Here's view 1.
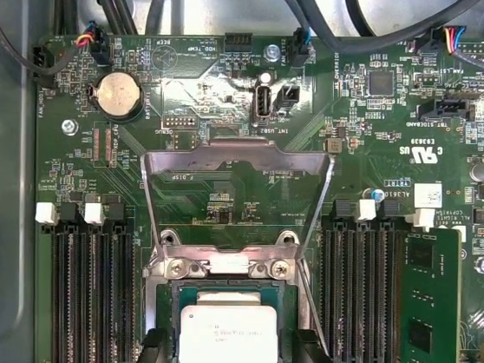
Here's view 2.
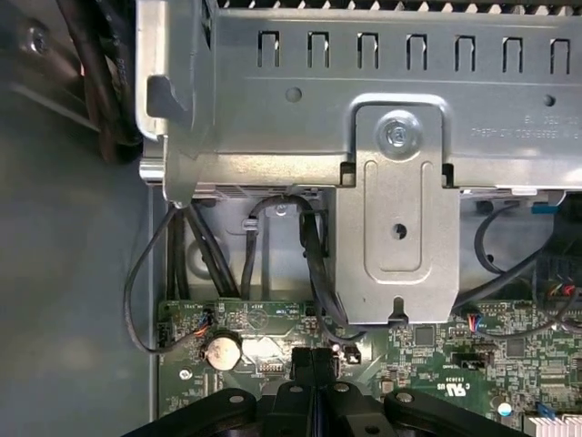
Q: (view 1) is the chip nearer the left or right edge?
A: right
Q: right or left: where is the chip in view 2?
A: right
